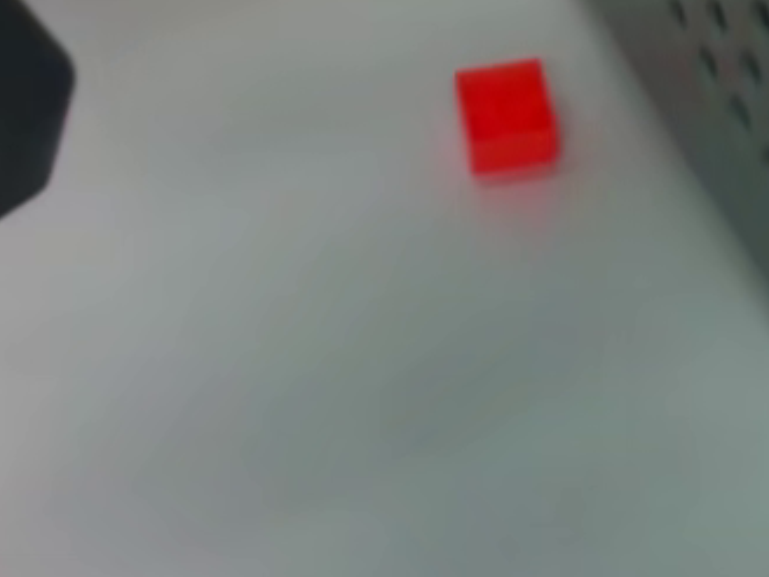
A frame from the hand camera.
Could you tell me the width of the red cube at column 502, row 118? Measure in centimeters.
Approximately 1.6 centimeters.
